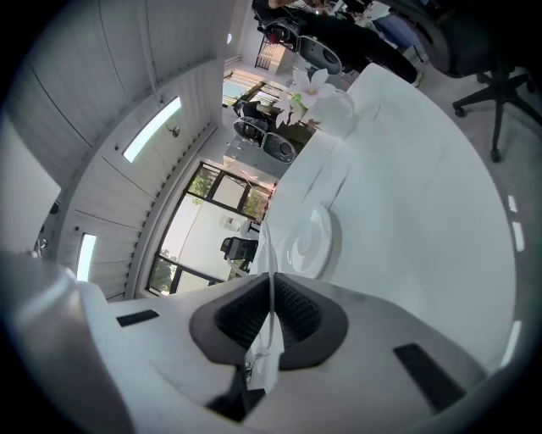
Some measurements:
Question: Give the 3D distance separating the surface at [237, 245] and the surface at [318, 175].
Answer: 94.7in

Question: Of the surface at [318, 175] and the surface at [237, 245], which is a longer way from the camera?
Answer: The surface at [237, 245]

Question: What distance is the surface at [288, 101] from the camera at?
Answer: 7.3in

Question: camera to the surface at [186, 236] distance pls
Answer: 110.1in

Question: Measure the surface at [377, 139] to the surface at [186, 236], straight line.
Answer: 141.5in

Question: How far does the surface at [289, 169] lie from the point of view of this shot?
Answer: 26.3in

